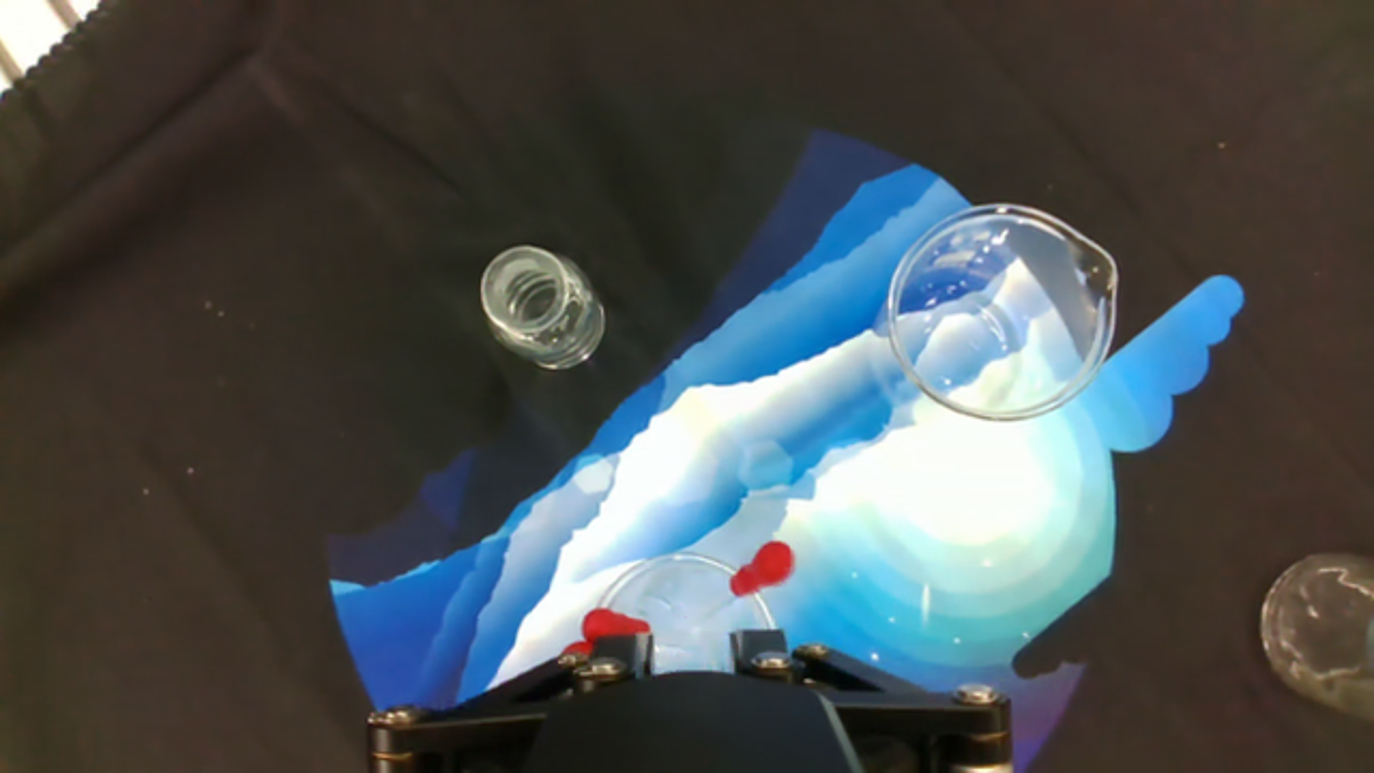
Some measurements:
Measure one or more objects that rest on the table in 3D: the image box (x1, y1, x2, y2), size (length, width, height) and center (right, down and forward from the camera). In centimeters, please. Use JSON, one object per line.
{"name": "clear glass cup", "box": [481, 245, 605, 369], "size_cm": [4.5, 4.1, 7.5], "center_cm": [-5.8, -3.1, 42.8]}

